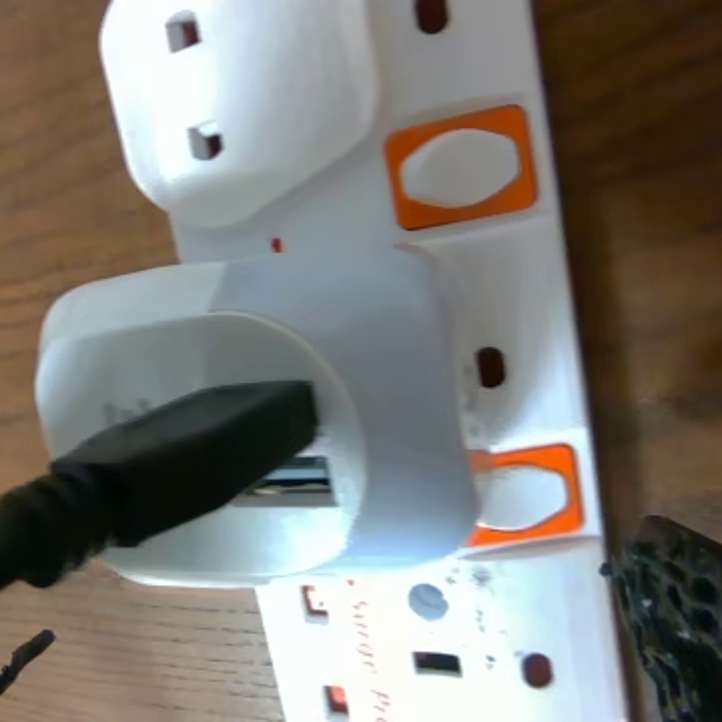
(1) What is the distance between the camera and the white adapter @ (335, 321), in centimetres? Return JSON.
Solution: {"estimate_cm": 8.1}
(2) My fingers vs the white adapter @ (335, 321): how far apart, left to right, in centimetres? Return JSON. Count left as positive.
Solution: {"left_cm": -0.8}
